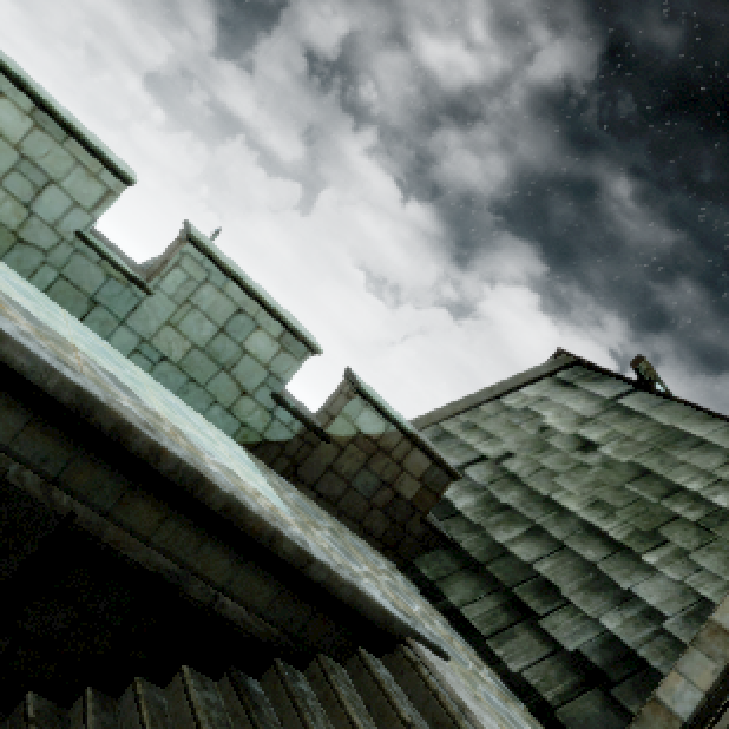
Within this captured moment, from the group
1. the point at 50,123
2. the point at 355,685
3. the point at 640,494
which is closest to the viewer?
the point at 355,685

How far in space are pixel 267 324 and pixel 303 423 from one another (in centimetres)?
149

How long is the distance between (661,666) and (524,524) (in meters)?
3.24

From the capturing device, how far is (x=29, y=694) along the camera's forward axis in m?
5.63

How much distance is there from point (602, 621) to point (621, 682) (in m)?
0.98

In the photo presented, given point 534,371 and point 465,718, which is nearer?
point 465,718

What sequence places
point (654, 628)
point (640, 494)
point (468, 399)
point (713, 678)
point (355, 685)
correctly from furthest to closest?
1. point (468, 399)
2. point (640, 494)
3. point (654, 628)
4. point (713, 678)
5. point (355, 685)

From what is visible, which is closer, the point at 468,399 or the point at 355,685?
the point at 355,685

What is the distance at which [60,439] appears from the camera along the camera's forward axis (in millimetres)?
5290

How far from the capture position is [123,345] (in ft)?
29.5

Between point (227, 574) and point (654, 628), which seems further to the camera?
point (654, 628)

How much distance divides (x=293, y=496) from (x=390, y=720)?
12.4 ft

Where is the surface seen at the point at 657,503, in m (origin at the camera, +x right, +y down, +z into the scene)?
(4.41, 2.08, 11.66)

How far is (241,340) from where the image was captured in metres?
9.61

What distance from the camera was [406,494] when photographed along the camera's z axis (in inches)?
445

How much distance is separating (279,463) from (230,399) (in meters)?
1.19

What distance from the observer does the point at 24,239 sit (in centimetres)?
824

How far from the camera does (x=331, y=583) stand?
6.37 meters

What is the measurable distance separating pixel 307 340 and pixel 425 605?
377 cm

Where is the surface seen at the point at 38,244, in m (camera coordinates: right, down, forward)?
(-3.66, -1.36, 8.31)

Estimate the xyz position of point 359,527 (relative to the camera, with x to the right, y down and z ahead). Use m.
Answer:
(-0.09, 2.34, 11.11)

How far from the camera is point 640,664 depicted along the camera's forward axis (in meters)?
8.99

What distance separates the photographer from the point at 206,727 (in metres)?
5.53
